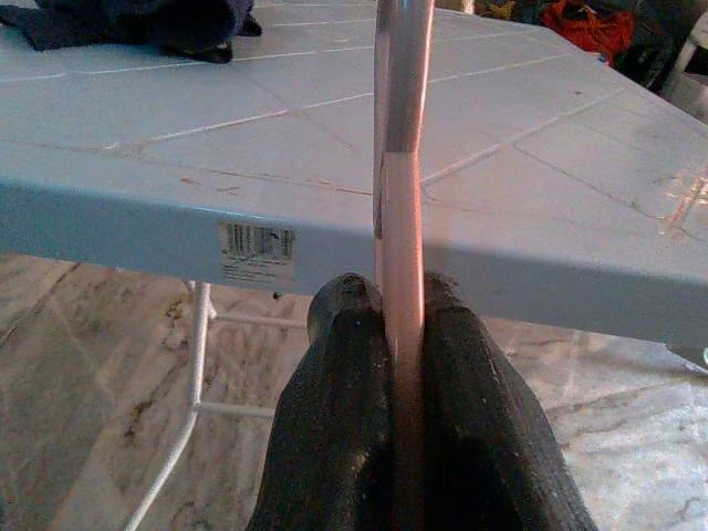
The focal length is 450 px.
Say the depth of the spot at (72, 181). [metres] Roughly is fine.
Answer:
0.19 m
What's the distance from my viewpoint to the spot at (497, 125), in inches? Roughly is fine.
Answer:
13 in
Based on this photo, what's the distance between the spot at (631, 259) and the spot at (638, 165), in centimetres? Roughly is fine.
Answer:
14 cm
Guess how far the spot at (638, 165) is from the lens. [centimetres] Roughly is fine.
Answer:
31 cm
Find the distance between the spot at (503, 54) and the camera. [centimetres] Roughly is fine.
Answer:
56 cm
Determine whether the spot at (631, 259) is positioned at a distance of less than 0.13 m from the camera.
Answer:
No
